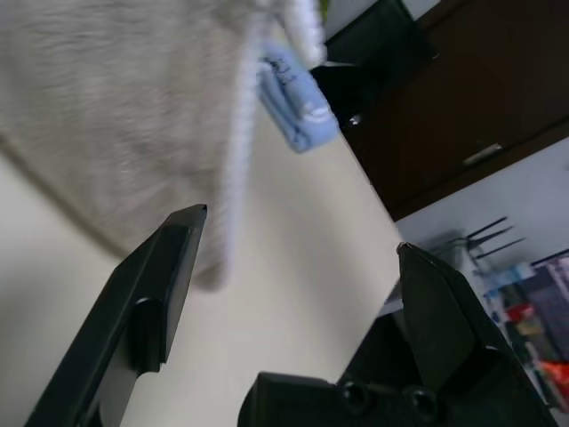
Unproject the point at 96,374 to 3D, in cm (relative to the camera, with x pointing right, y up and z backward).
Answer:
(-3.2, -2.7, -6.0)

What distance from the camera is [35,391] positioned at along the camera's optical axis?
0.147 metres

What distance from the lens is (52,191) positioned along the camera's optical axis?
0.186 meters

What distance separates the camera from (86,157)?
0.559 ft

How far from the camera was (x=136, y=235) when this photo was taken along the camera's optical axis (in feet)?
0.617

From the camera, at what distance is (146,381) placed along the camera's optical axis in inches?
7.36

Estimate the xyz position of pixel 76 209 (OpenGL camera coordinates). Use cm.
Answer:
(-11.2, 0.3, -18.8)

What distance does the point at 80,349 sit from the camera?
6.3 centimetres

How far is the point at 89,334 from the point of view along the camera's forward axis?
0.218 feet

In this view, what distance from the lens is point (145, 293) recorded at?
0.077m

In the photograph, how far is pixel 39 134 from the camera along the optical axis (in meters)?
0.167

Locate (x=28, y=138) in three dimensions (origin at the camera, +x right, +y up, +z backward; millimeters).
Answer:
(-123, 37, -167)
